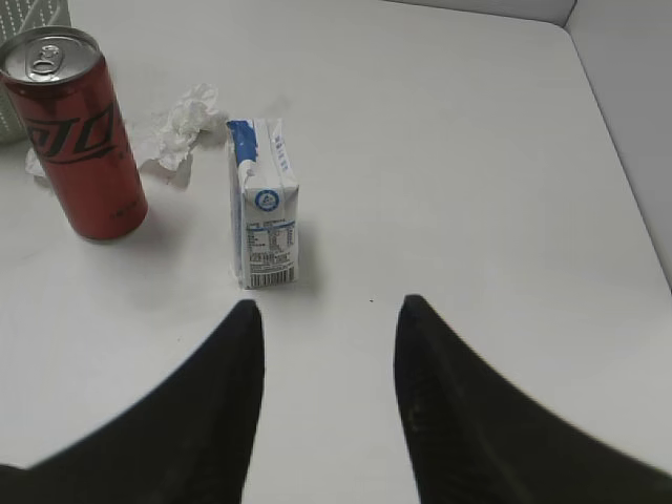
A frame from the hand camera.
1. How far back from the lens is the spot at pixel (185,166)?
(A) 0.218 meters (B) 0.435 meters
B
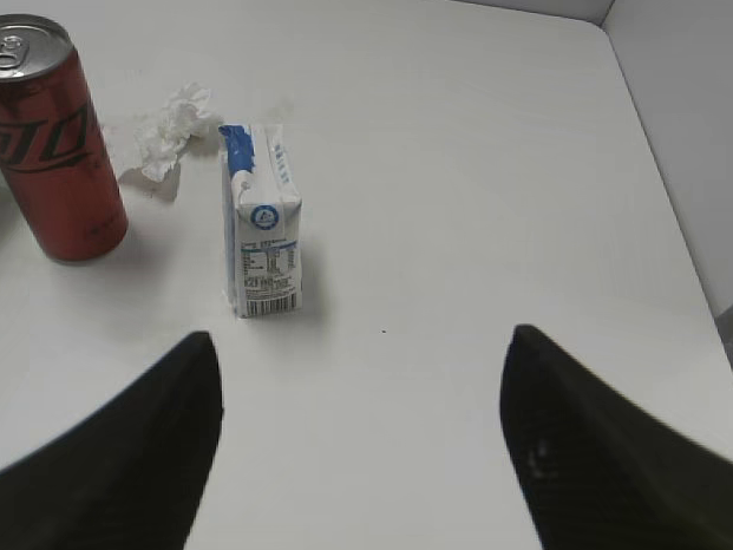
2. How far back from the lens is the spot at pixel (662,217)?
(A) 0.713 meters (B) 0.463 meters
B
